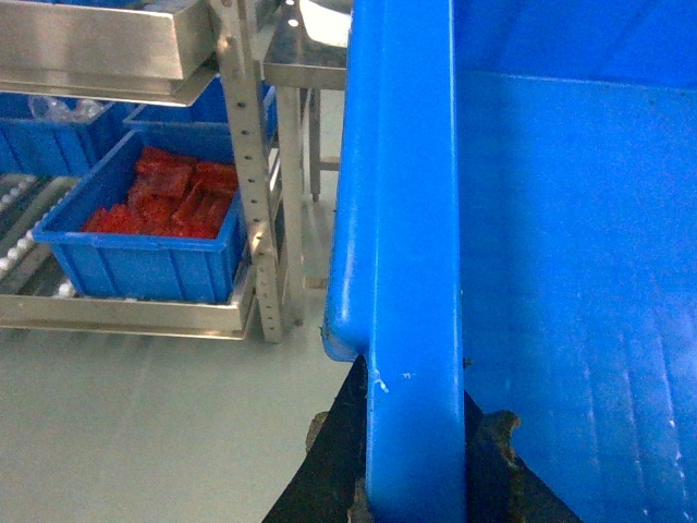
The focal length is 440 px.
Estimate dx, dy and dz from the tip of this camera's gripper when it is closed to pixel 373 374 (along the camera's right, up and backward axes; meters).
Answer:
(-0.006, 0.006, 0.031)

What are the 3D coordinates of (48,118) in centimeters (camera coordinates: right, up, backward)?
(-84.3, 41.9, -119.9)

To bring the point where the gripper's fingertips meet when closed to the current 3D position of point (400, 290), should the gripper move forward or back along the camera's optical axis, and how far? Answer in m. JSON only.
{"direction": "back", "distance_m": 0.027}

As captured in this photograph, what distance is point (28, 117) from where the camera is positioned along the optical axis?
1272mm

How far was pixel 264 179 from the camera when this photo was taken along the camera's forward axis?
32.65 inches

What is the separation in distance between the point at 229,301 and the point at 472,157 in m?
0.743

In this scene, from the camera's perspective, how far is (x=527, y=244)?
0.253 metres

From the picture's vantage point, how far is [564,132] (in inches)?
10.77

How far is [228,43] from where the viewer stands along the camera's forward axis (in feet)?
2.092

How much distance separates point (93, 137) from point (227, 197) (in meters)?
0.431

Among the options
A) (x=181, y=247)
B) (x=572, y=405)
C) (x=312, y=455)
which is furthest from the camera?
(x=181, y=247)

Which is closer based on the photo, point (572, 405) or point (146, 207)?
point (572, 405)

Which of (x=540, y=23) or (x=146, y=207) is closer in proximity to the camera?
(x=540, y=23)

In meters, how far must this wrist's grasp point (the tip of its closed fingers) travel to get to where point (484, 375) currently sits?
0.136

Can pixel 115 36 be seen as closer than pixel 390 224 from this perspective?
No

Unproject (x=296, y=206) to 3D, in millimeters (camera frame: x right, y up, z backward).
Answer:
(-133, 141, -956)

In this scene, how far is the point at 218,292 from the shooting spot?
35.22 inches

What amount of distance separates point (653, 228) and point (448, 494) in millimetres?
255

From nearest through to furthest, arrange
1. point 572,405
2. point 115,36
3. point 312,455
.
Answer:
point 312,455, point 572,405, point 115,36

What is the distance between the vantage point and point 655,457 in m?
0.217

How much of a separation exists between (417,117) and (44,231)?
956mm

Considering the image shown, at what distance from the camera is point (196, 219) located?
3.317 ft

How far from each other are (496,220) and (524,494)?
20.9 cm

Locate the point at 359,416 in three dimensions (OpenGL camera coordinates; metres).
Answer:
(0.000, -0.022, -0.068)

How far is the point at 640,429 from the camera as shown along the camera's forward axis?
222 millimetres

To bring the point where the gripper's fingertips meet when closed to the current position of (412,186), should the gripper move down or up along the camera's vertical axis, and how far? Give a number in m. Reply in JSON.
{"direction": "up", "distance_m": 0.038}

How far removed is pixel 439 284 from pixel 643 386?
21.2cm
